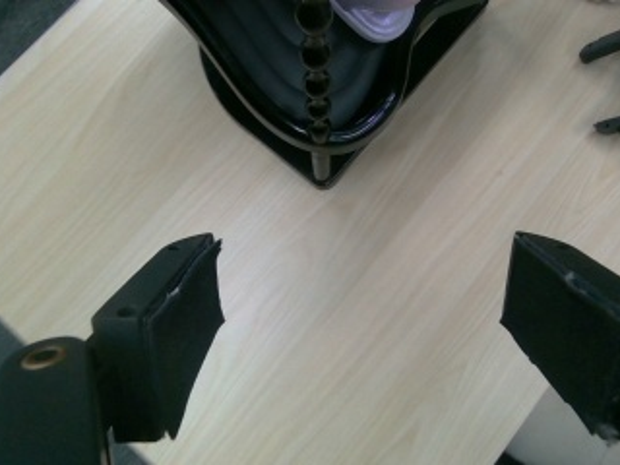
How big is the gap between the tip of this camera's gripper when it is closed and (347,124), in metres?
0.213

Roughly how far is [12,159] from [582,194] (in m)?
0.557

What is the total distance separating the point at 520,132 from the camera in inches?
16.01

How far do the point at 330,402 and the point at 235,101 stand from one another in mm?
297

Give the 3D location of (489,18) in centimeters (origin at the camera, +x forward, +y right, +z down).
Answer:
(42.5, 18.5, -22.0)

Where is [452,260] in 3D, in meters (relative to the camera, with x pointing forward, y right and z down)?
(0.392, 0.134, 0.027)

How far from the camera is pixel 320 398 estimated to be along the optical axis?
1.242 feet

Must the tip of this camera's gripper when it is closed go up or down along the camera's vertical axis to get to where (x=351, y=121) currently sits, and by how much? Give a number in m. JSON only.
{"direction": "up", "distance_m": 0.089}

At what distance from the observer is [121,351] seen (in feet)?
0.221

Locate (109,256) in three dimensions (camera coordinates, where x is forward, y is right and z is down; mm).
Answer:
(403, -190, 23)

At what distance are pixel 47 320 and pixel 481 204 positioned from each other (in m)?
0.424

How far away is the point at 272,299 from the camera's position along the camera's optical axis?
0.392 m

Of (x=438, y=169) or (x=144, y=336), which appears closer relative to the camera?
(x=144, y=336)

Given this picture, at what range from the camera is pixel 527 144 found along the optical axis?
1.328 feet

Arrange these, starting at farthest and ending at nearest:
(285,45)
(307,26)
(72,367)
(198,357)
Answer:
(285,45) > (307,26) > (198,357) > (72,367)

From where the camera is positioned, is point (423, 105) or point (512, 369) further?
point (423, 105)

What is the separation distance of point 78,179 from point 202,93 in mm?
147

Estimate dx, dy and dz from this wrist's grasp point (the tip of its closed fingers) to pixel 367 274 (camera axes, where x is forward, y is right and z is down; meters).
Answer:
(0.280, 0.041, 0.031)

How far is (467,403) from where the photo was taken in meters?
0.373

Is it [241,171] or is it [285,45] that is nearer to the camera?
[285,45]

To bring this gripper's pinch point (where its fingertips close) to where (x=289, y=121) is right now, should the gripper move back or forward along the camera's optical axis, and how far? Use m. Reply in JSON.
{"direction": "forward", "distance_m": 0.180}

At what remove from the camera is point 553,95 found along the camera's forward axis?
1.347 feet

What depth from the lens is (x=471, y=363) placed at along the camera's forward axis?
0.378 m

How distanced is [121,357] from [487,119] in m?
0.421

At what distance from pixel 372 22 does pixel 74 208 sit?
0.322 meters

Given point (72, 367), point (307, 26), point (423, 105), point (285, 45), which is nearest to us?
point (72, 367)

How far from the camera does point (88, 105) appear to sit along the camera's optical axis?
0.426 meters
